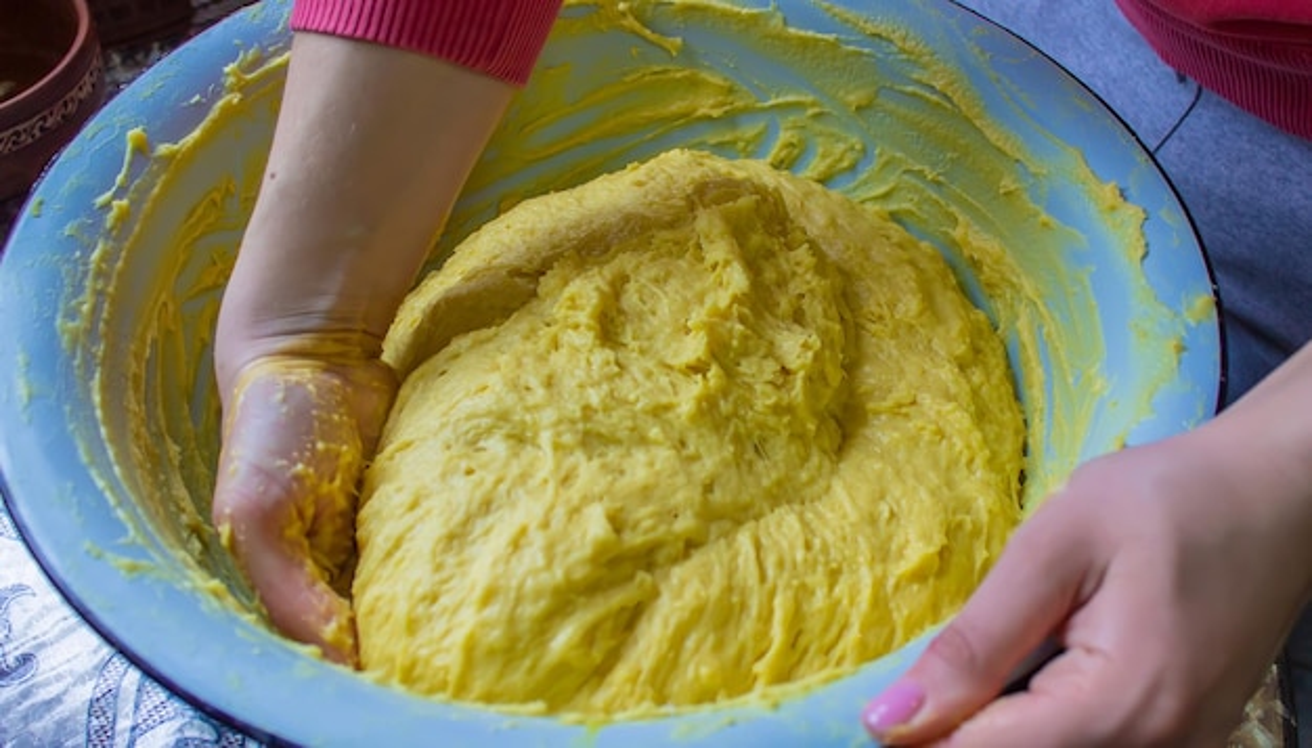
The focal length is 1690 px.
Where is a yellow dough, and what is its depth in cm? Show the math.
Pixel: (682, 447)
Edge pixels: (361, 547), (1002, 353)
Size in pixels = sqrt((1002 - 361)^2 + (547 - 353)^2) = 670 px
Physical size: about 24.0 cm
Depth = focal length * physical size / size in pixels = 1690 * 24.0 / 670 = 60.5 cm
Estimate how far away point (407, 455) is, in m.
0.601
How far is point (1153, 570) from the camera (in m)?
0.470
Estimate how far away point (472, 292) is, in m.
0.662
